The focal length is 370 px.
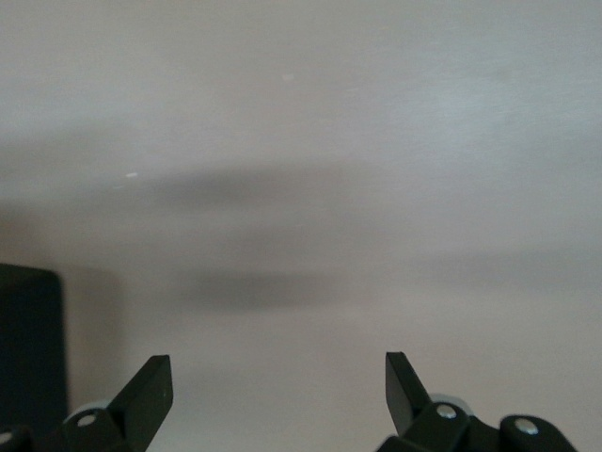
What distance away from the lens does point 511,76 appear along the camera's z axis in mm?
260

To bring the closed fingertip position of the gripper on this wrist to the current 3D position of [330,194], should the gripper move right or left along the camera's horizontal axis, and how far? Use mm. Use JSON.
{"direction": "right", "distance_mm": 33}

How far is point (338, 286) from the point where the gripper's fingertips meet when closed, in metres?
0.152

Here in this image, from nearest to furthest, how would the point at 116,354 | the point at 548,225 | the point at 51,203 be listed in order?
the point at 548,225
the point at 51,203
the point at 116,354

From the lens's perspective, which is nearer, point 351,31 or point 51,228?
point 351,31

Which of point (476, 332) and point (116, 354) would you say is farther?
point (116, 354)

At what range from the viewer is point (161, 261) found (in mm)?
326

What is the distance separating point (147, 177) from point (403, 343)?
0.262m

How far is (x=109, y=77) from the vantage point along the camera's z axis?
297mm

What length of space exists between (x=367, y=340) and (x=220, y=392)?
151mm

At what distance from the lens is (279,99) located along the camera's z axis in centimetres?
28.3

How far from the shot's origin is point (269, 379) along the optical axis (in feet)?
1.109

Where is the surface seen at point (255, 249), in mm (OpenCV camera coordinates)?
(-41, 18, 312)

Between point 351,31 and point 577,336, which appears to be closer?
point 351,31

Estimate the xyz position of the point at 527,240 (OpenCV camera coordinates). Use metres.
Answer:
(0.175, 0.010, 0.283)

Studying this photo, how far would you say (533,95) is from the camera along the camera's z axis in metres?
0.261

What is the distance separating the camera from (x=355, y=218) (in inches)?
11.65

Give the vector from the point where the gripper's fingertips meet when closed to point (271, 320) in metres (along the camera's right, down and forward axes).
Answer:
(-0.018, 0.023, 0.161)

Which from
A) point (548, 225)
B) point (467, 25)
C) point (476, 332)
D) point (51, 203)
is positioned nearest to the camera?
point (467, 25)

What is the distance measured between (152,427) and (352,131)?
0.230 meters

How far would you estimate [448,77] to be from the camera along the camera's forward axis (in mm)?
265

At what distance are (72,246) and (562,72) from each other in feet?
1.392

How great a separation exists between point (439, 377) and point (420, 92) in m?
0.237

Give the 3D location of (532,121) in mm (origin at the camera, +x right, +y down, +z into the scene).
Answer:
(168, -77, 264)

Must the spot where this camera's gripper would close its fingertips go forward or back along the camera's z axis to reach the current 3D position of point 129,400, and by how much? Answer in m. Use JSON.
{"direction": "back", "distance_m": 0.049}

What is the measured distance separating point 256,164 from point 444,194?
151 millimetres

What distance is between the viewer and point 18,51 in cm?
30.2
